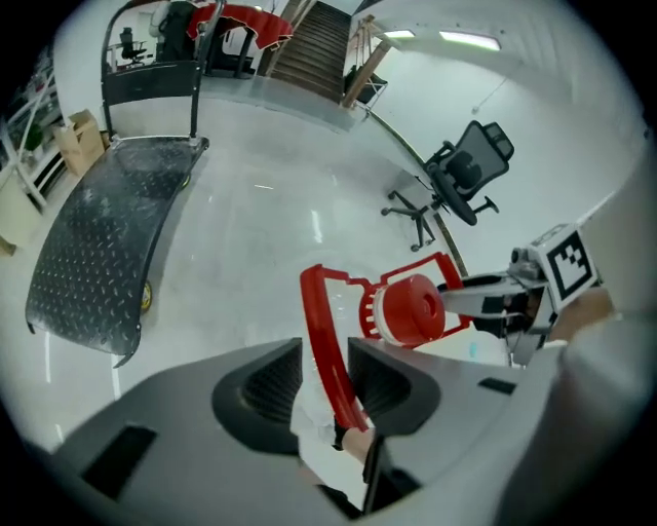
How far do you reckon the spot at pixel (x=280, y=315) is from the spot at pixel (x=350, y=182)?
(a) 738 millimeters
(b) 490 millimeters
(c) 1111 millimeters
c
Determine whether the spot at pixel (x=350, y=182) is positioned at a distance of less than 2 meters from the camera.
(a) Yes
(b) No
a
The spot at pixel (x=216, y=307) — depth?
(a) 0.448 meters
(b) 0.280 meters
a
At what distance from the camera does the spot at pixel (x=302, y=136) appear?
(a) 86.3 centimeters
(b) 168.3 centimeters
a
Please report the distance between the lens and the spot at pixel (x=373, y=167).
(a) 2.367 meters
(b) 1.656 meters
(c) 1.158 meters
c
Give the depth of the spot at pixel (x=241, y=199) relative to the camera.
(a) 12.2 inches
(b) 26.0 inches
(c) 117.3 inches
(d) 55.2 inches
b
